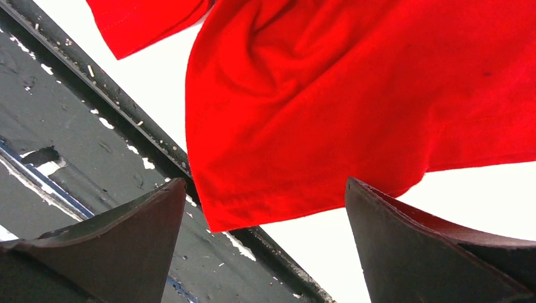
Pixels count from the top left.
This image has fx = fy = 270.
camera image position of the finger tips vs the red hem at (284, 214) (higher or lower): higher
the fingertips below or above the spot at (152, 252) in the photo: above
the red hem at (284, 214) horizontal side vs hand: right
